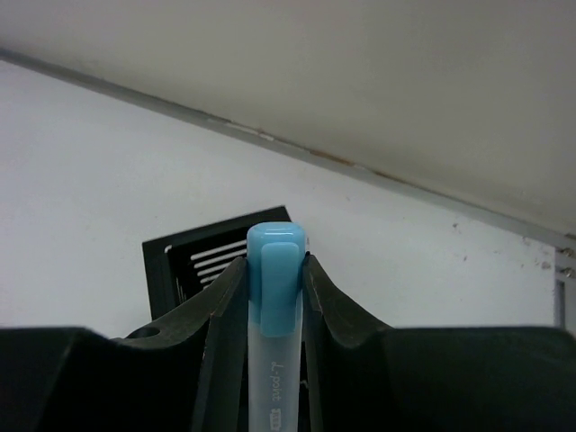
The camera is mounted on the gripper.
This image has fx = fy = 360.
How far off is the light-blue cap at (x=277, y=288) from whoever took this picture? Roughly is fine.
Its depth is about 5 in.
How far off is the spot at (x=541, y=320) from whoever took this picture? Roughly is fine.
Its depth is about 14 in.
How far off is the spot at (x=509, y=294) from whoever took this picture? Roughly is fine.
Its depth is about 14 in.
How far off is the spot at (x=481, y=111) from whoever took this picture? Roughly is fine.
Its depth is about 15 in.
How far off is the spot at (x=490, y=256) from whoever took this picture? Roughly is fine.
Its depth is about 16 in.
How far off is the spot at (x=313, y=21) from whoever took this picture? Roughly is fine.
Its depth is about 15 in.
